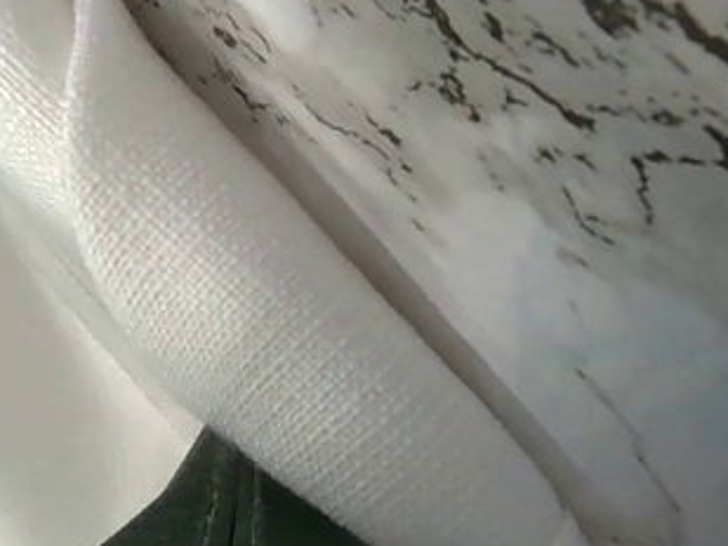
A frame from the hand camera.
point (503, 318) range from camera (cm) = 9
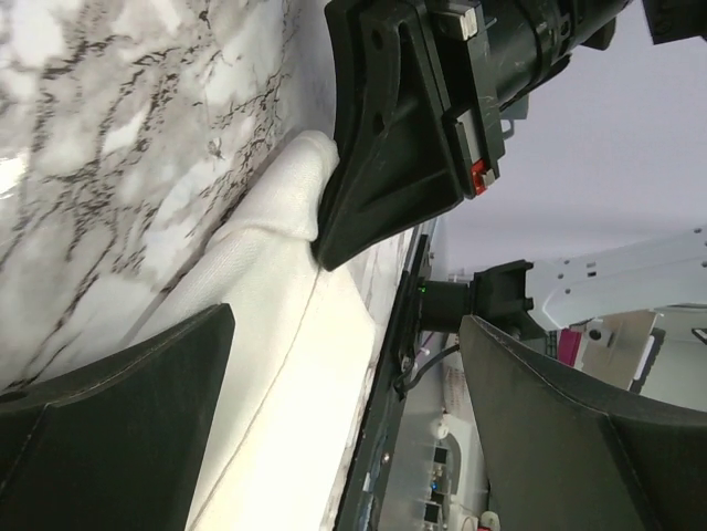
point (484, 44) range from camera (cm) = 17
